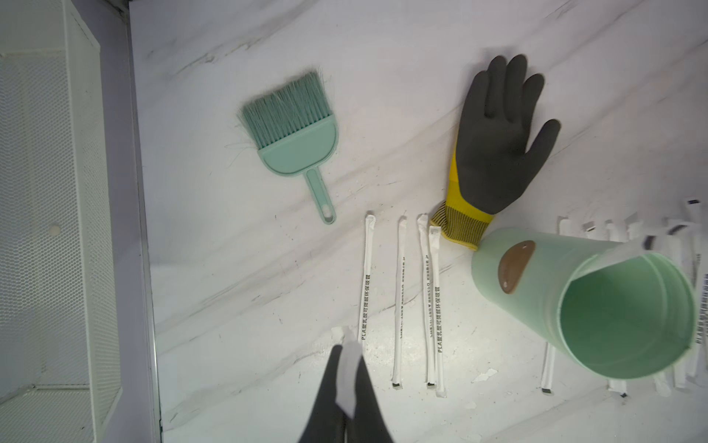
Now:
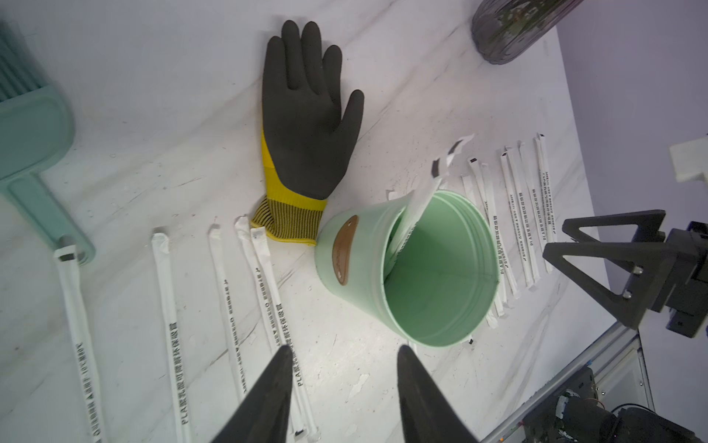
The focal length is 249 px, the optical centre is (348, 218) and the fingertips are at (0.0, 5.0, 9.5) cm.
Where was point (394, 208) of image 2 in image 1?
[583, 251]
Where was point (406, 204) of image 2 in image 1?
[600, 252]
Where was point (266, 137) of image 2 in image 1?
[456, 157]
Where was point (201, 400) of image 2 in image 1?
[373, 330]
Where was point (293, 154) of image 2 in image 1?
[476, 172]
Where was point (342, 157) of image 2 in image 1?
[521, 181]
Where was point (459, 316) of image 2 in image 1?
[625, 360]
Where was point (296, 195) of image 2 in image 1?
[470, 207]
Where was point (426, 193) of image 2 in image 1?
[631, 254]
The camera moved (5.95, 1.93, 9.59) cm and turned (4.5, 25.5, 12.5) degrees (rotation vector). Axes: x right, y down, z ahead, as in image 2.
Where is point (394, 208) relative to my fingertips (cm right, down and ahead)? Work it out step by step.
Same point in image 1: (583, 251)
Lens distortion: small
Without the rotation = (583, 251) rotated by (-4.5, -25.5, -12.5) degrees = (432, 231)
Parallax in x = 432 − 394 = 38 px
Pixels from centre = 432 − 348 = 84 px
Depth = (focal length × move right − pixels from centre × move ahead) / parallax = (249 × 5.95 − 84 × 9.59) / 38 = (1481.55 − 805.56) / 38 = 675.99 / 38 = 17.8 cm
Right of the camera = (x − centre x) × depth / focal length = (394 − 348) × 17.8 / 249 = 3.3 cm
Down from the camera = (y − centre y) × depth / focal length = (208 − 218) × 17.8 / 249 = -0.7 cm
Offset = (right, down, depth) − fingertips = (3.3, -0.7, 17.8) − (0.0, 5.0, 9.5) = (3.3, -5.7, 8.3) cm
Between the fingers? no
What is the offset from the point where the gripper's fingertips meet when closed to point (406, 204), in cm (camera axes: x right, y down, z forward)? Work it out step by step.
Same point in image 1: (600, 252)
Lens distortion: small
Without the rotation = (600, 252) rotated by (-4.5, -25.5, -12.5) degrees = (442, 229)
Parallax in x = 442 − 406 = 36 px
Pixels from centre = 442 − 348 = 94 px
Depth = (focal length × move right − pixels from centre × move ahead) / parallax = (249 × 5.95 − 94 × 9.59) / 36 = (1481.55 − 901.46) / 36 = 580.09 / 36 = 16.1 cm
Right of the camera = (x − centre x) × depth / focal length = (406 − 348) × 16.1 / 249 = 3.8 cm
Down from the camera = (y − centre y) × depth / focal length = (204 − 218) × 16.1 / 249 = -0.9 cm
Offset = (right, down, depth) − fingertips = (3.8, -0.9, 16.1) − (0.0, 5.0, 9.5) = (3.8, -5.9, 6.6) cm
Between the fingers? no
